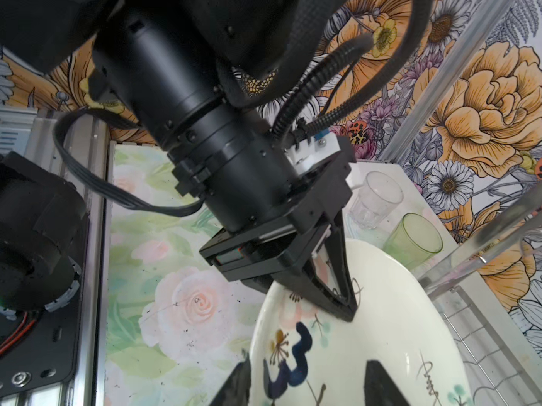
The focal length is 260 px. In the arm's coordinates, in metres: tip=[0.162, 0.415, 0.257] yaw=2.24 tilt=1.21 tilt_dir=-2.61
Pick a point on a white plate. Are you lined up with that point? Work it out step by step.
White plate: at (398, 333)
Where the gripper would land if it went straight down: (269, 402)
Error right in the image ≈ 0.110 m
Error up in the image ≈ 0.055 m
Image right, in the arm's axes = (cos(yaw), sin(yaw)) = (cos(2.24), sin(2.24)) = (-0.620, 0.784)
Image up, in the arm's axes = (-sin(yaw), cos(yaw)) = (-0.784, -0.620)
Move = error right * image right + error up * image up = 0.110 * (-0.620, 0.784) + 0.055 * (-0.784, -0.620) = (-0.111, 0.052) m
Goal = tip + move = (0.162, 0.415) + (-0.111, 0.052) = (0.051, 0.467) m
Distance to move = sqrt((-0.111)^2 + 0.052^2) = 0.123 m
Lined up (within 0.02 m)? 0.123 >= 0.02, so no
